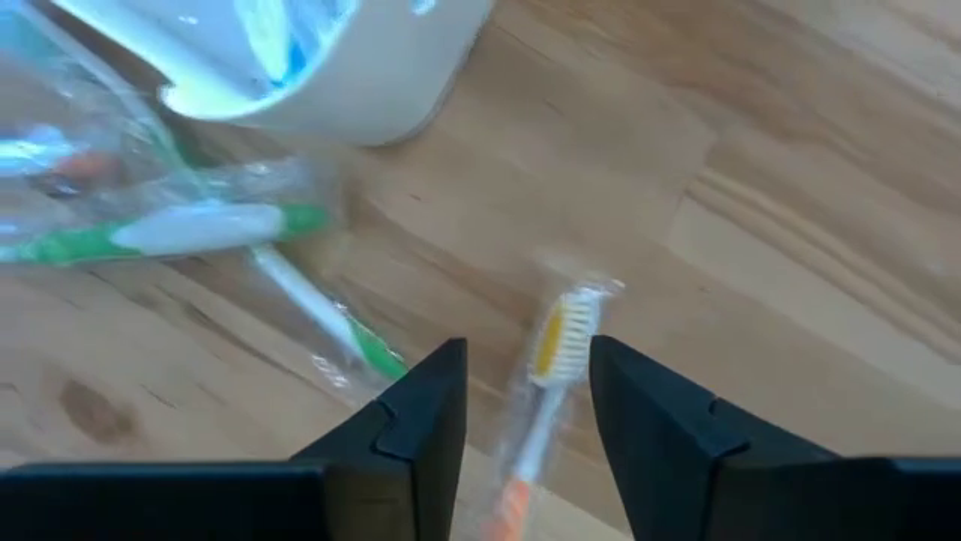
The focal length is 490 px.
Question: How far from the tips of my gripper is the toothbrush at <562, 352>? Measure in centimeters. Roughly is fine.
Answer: 4 cm

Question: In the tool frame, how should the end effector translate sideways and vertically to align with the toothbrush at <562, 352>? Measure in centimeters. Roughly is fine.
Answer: 1 cm right, 2 cm down

